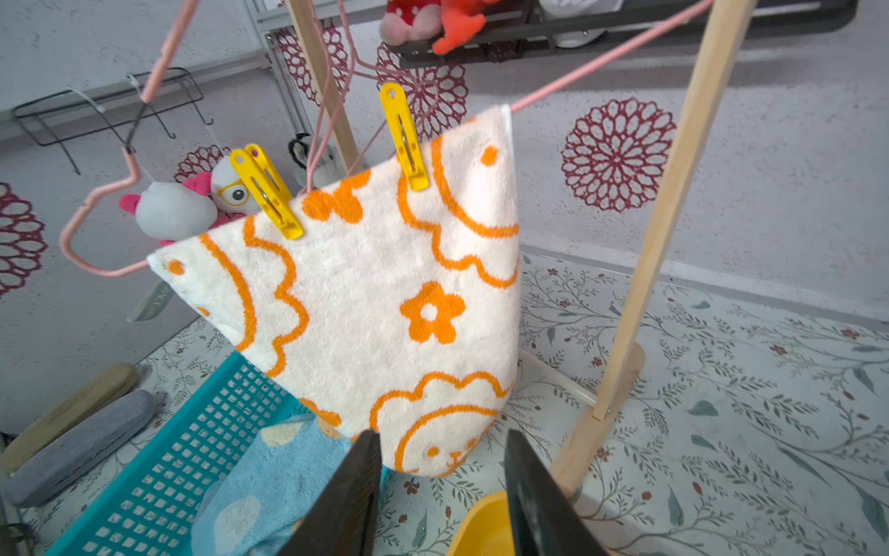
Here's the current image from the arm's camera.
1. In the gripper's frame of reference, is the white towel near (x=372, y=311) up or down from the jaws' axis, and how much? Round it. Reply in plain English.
It's 0.04 m down in the gripper's frame.
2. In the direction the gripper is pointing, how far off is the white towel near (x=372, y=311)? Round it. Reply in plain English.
Still 0.13 m.
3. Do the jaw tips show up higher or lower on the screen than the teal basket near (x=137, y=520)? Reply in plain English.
In the image, the jaw tips appear higher than the teal basket near (x=137, y=520).
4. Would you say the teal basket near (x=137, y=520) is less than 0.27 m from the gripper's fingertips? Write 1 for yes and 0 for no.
0
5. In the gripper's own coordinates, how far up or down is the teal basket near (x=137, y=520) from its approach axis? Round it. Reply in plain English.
Go 0.26 m down.
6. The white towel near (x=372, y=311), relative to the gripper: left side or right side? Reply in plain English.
I'm going with left.
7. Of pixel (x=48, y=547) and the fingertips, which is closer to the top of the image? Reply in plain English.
The fingertips are nearer the top of the image than pixel (x=48, y=547).
